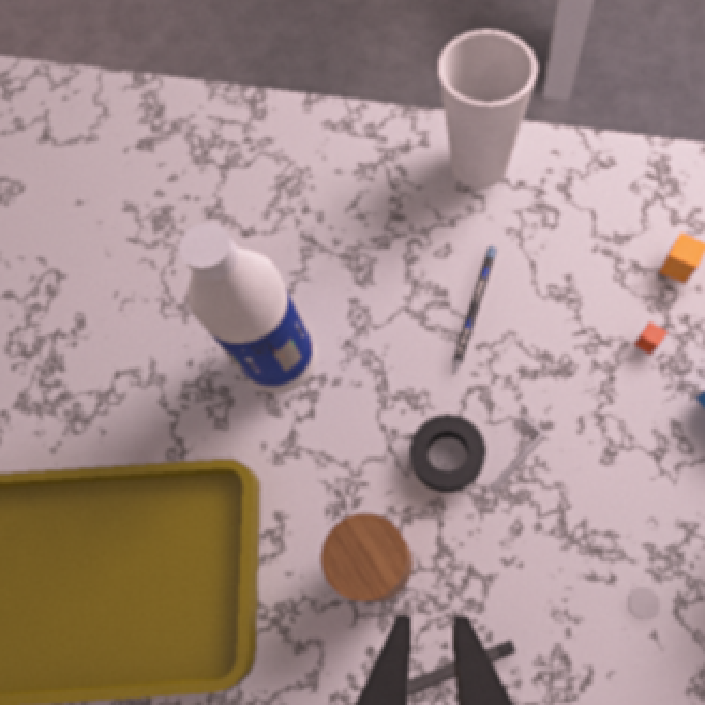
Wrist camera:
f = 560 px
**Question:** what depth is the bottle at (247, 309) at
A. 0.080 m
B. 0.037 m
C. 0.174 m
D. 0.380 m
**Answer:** D. 0.380 m

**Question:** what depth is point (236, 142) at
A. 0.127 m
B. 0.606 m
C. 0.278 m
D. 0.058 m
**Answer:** B. 0.606 m

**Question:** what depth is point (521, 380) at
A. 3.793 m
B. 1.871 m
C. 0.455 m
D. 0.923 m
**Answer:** C. 0.455 m

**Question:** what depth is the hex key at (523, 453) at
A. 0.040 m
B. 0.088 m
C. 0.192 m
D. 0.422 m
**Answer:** D. 0.422 m

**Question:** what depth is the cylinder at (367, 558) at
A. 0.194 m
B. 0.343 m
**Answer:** B. 0.343 m

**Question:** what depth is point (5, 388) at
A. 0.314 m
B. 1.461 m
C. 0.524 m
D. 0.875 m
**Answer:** C. 0.524 m

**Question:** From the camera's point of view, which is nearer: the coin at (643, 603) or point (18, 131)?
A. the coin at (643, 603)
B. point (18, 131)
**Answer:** A. the coin at (643, 603)

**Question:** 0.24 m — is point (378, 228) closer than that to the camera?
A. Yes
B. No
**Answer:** B. No

